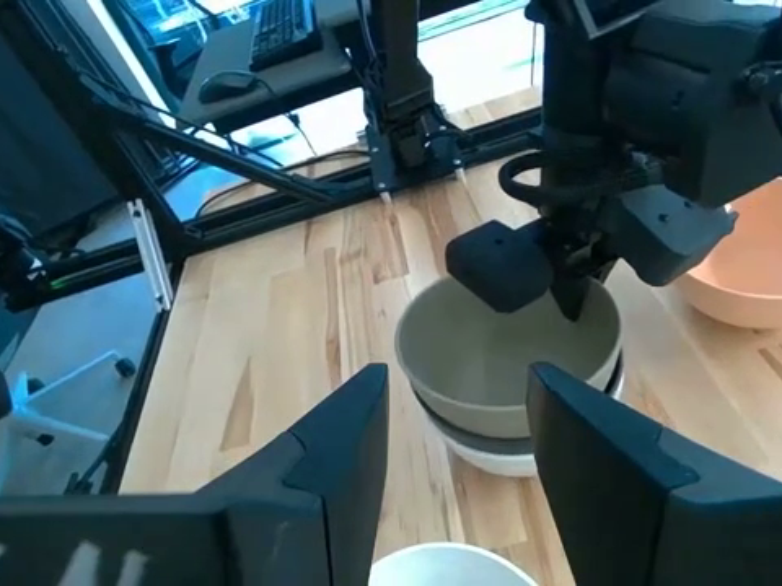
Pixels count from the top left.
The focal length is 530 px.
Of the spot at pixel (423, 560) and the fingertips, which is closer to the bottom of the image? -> The spot at pixel (423, 560).
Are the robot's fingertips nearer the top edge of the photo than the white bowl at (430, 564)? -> Yes.
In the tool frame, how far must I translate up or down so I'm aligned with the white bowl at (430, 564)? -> 20.9 cm down.
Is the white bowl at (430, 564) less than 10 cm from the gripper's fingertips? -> No.
